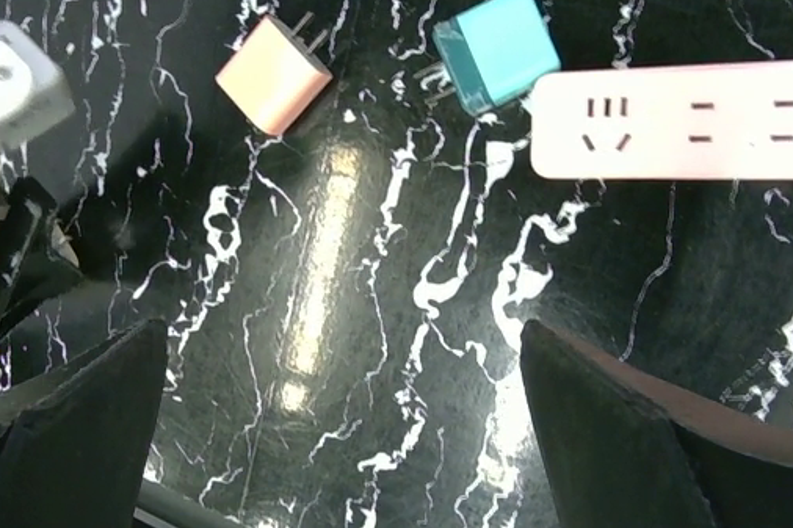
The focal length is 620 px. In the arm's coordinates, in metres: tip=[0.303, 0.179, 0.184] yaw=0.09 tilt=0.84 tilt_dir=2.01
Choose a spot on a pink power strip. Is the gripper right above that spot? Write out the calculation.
Pink power strip: pixel (759, 119)
Going straight down, the gripper lands at: (468, 264)
Error right in the picture ≈ 0.117 m
Error up in the picture ≈ 0.062 m
Picture right, in the arm's axes = (cos(yaw), sin(yaw)) = (cos(0.09), sin(0.09)) = (0.996, 0.090)
Picture up, in the arm's axes = (-sin(yaw), cos(yaw)) = (-0.090, 0.996)
Move = error right * picture right + error up * picture up = 0.117 * (0.996, 0.090) + 0.062 * (-0.090, 0.996) = (0.111, 0.072) m
Goal = tip + move = (0.303, 0.179) + (0.111, 0.072) = (0.414, 0.251) m
Distance to move = sqrt(0.111^2 + 0.072^2) = 0.132 m
Lined up (within 0.02 m)? 0.132 >= 0.02, so no
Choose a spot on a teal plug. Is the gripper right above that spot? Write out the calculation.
Teal plug: pixel (494, 46)
Going straight down, the gripper lands at: (468, 264)
Error right in the picture ≈ 0.016 m
Error up in the picture ≈ 0.098 m
Picture right, in the arm's axes = (cos(yaw), sin(yaw)) = (cos(0.09), sin(0.09)) = (0.996, 0.090)
Picture up, in the arm's axes = (-sin(yaw), cos(yaw)) = (-0.090, 0.996)
Move = error right * picture right + error up * picture up = 0.016 * (0.996, 0.090) + 0.098 * (-0.090, 0.996) = (0.007, 0.099) m
Goal = tip + move = (0.303, 0.179) + (0.007, 0.099) = (0.310, 0.278) m
Distance to move = sqrt(0.007^2 + 0.099^2) = 0.099 m
Lined up (within 0.02 m)? 0.099 >= 0.02, so no
